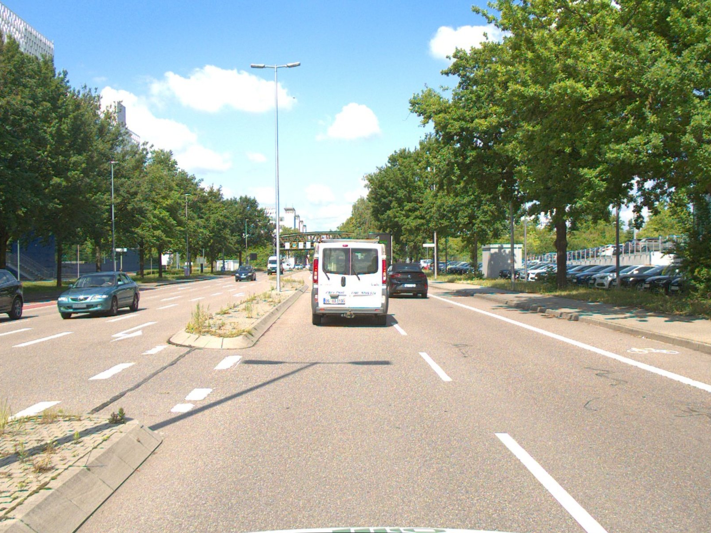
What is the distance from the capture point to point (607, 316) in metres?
19.1

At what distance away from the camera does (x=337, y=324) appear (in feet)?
57.8

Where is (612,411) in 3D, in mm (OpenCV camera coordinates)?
(2703, 1461, 7580)

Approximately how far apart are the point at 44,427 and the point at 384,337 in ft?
30.8

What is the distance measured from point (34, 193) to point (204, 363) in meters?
40.0

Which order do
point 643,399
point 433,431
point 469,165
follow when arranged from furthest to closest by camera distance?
point 469,165 > point 643,399 > point 433,431

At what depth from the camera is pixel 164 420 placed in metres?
6.90

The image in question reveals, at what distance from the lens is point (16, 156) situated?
40317 millimetres

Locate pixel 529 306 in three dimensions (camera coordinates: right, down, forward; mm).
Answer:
(6087, 1342, 25106)

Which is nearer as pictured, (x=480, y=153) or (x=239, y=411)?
(x=239, y=411)

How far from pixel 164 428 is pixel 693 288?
1848 centimetres

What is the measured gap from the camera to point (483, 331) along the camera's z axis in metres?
16.3

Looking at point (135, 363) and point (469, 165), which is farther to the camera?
point (469, 165)

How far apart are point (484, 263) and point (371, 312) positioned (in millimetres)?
45183

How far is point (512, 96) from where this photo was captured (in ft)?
61.8

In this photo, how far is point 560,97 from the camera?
65.2ft

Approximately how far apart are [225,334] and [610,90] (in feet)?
36.5

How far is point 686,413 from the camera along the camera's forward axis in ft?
24.8

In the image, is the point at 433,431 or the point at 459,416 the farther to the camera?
the point at 459,416

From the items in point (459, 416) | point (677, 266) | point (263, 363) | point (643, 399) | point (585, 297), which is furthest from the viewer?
point (585, 297)

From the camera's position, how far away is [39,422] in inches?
239

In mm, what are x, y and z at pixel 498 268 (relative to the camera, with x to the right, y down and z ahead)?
(11512, 124, 57841)

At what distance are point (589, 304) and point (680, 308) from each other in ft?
12.7
